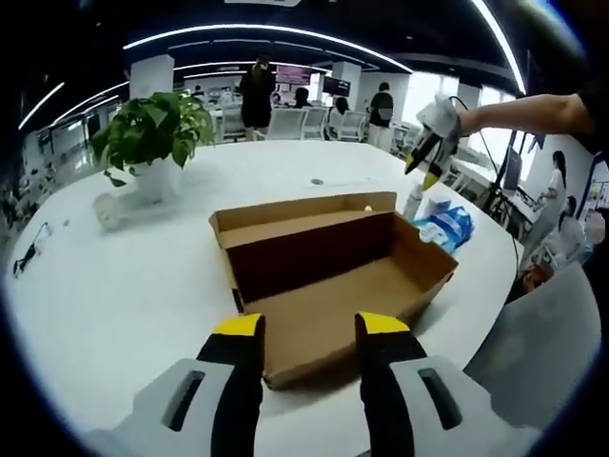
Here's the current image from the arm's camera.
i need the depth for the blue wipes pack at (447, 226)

43.3 cm

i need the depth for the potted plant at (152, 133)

29.7 cm

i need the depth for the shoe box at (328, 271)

32.3 cm

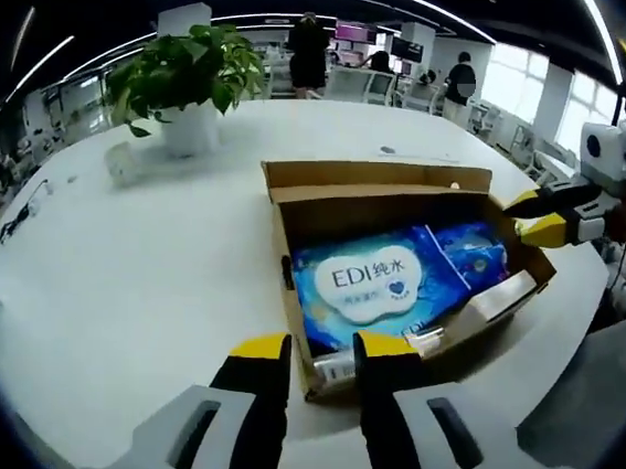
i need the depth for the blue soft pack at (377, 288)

21.2 cm

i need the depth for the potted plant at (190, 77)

30.8 cm

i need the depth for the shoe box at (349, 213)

22.8 cm

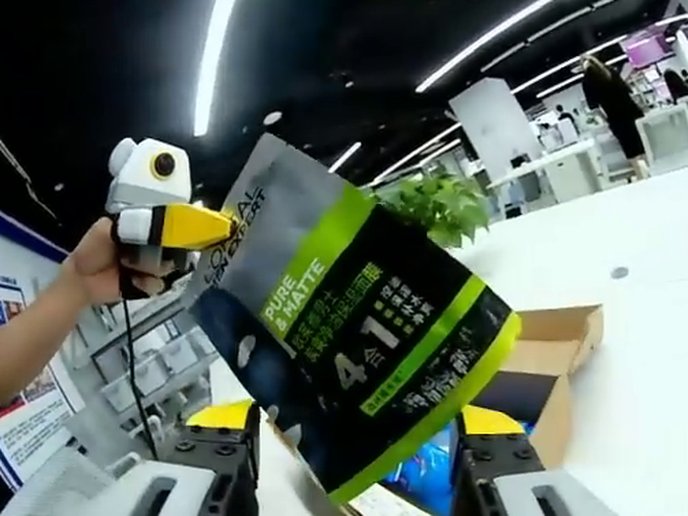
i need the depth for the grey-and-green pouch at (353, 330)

10.4 cm

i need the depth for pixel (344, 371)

10.2 cm

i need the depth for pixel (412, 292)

9.8 cm

